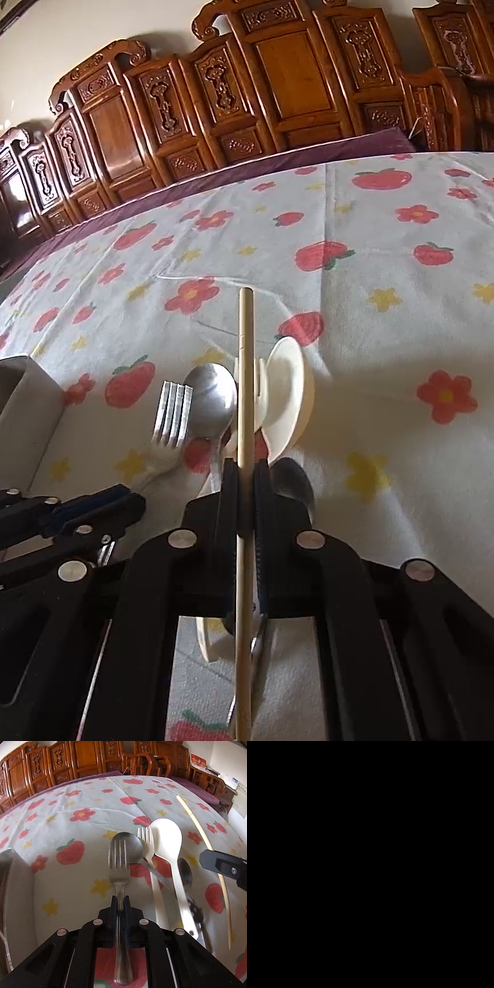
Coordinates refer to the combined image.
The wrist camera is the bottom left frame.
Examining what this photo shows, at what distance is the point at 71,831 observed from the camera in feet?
0.65

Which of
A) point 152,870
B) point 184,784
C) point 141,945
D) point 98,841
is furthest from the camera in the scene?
point 184,784

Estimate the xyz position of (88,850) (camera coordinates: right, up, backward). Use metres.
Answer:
(-0.053, 0.022, -0.173)

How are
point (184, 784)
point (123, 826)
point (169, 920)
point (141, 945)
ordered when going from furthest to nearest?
point (184, 784), point (123, 826), point (169, 920), point (141, 945)

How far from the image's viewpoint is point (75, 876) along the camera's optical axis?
148 millimetres

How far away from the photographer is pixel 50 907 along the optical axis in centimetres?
12.2

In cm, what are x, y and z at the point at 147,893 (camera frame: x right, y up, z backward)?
(3.0, -3.5, -13.7)

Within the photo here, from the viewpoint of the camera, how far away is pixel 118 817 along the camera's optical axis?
0.22 meters

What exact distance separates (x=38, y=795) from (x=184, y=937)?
1173 mm

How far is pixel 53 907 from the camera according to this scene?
0.401 feet

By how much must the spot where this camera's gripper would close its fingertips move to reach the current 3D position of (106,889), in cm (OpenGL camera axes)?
(-1.8, 1.0, -1.1)

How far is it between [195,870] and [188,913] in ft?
0.26

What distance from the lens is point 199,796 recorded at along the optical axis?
62.9cm

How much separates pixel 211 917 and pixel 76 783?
58.3 cm

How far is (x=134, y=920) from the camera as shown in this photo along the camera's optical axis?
0.08 metres

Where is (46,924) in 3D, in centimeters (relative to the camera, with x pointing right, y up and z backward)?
(-9.6, -7.4, -10.9)

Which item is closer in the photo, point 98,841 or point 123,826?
point 98,841

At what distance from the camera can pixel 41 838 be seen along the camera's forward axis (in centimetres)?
19.2

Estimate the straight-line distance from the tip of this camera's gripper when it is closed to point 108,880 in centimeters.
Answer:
3.1

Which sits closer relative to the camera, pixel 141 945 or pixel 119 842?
pixel 141 945

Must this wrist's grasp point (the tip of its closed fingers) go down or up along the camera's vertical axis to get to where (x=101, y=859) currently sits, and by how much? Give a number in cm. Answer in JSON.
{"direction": "up", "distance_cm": 4.8}

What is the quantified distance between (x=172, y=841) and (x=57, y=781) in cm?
115.9

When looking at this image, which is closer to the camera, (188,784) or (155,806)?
(155,806)

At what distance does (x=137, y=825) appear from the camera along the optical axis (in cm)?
20.7

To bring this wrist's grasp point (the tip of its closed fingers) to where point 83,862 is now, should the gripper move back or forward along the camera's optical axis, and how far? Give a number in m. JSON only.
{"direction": "forward", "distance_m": 0.032}

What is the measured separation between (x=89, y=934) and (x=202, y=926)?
0.454 feet

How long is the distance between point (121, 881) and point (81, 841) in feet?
0.33
